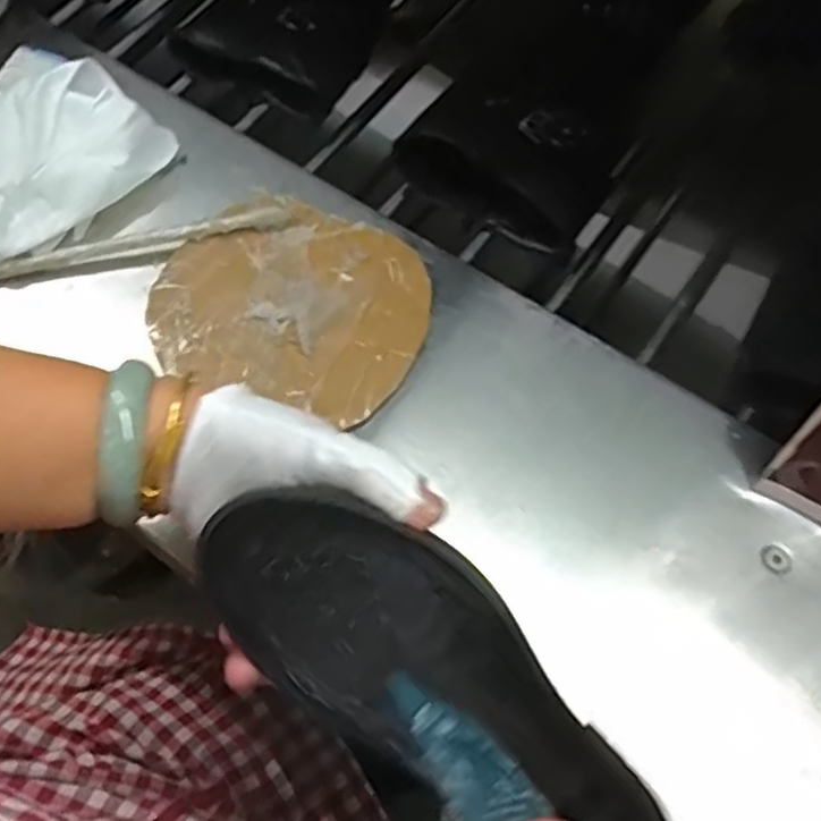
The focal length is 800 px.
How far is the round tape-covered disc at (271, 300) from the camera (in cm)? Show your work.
Endpoints: (162, 267), (420, 352)
Actual span ≈ 15.7 cm
Span in pixels = √((420 - 162)² + (352 - 267)²) = 272 px
Depth = focal length · actual span / span in pixels = 800 · 15.7 / 272 = 46.2 cm
